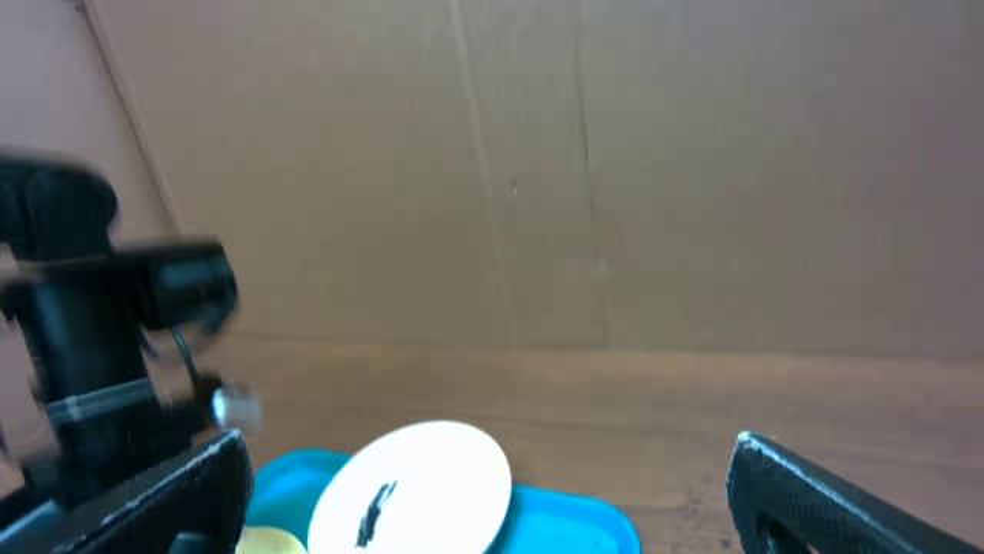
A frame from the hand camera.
How far left or right, up or down, and forward or back must the fingertips move to reach the white plate at pixel column 428, row 471 in inches?

To get to the white plate at pixel column 428, row 471: 2.4 inches to the left, 12.4 inches down and 11.8 inches forward.

